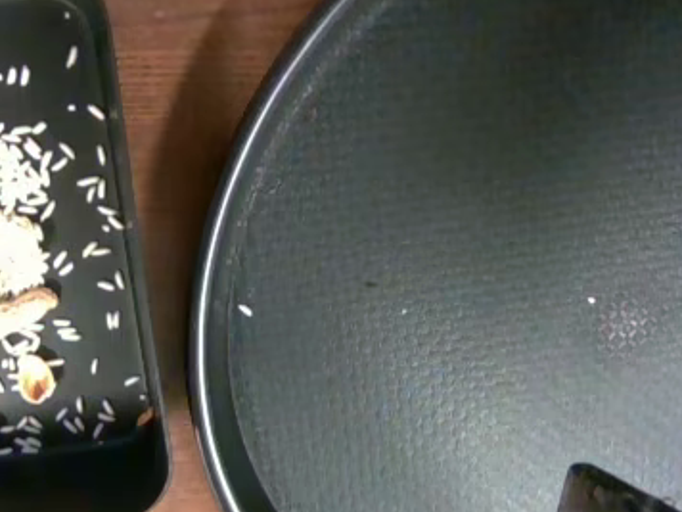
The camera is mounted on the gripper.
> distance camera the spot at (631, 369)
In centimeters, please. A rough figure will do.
I'd estimate 28 cm.
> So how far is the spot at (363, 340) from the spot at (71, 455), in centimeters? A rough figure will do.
Around 12 cm.
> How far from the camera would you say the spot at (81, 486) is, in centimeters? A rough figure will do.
Estimated at 22 cm.
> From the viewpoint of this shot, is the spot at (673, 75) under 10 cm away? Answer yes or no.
no
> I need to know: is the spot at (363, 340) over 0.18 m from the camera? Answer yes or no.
yes
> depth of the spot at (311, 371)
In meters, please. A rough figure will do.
It's about 0.25 m away.
